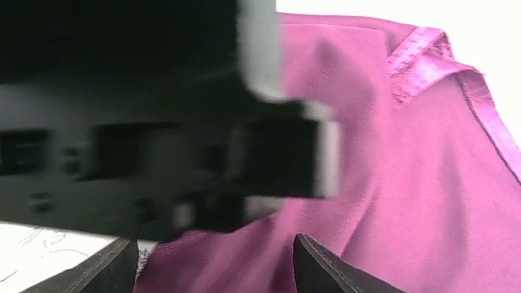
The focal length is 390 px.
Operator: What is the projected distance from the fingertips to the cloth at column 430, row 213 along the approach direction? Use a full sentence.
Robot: Along the gripper's pointing direction, the cloth lies ahead of the fingertips by 0.018 m.
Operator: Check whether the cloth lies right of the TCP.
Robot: yes
